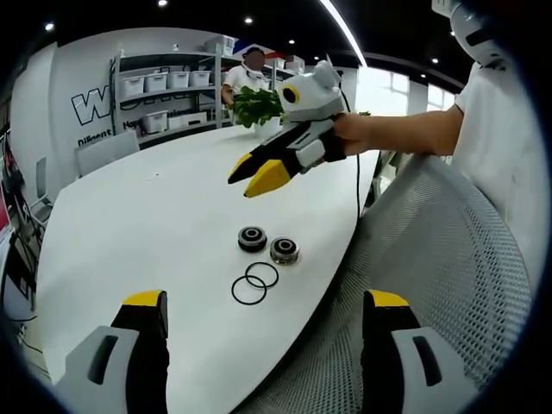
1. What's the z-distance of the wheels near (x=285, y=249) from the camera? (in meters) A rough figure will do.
0.25 meters
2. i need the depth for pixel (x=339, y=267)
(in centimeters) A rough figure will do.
26 centimeters
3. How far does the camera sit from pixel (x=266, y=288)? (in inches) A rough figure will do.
9 inches
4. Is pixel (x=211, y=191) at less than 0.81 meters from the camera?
Yes
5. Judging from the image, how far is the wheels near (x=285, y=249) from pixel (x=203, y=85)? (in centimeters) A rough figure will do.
261 centimeters
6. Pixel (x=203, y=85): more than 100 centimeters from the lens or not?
Yes
